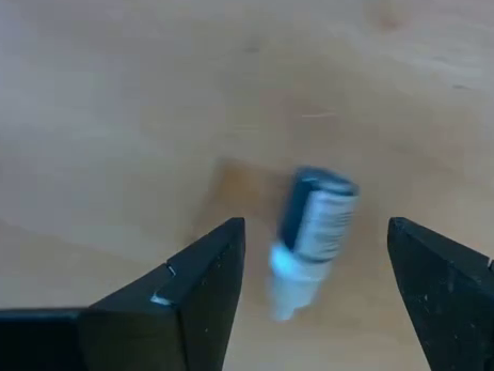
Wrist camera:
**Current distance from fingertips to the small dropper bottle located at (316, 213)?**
0.6 inches

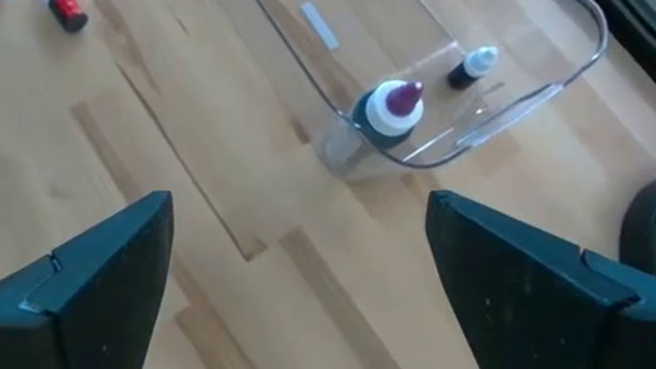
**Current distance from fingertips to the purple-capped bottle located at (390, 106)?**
6.1 inches

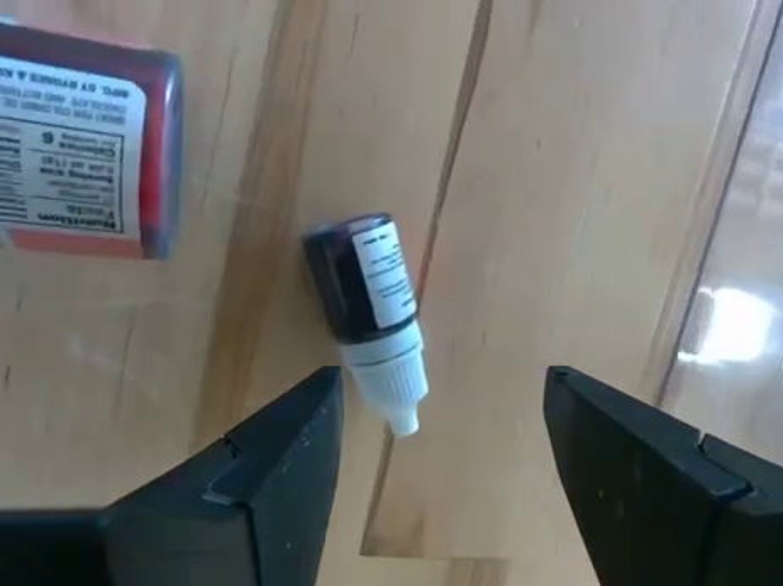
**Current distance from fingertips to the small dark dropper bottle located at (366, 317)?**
0.9 inches

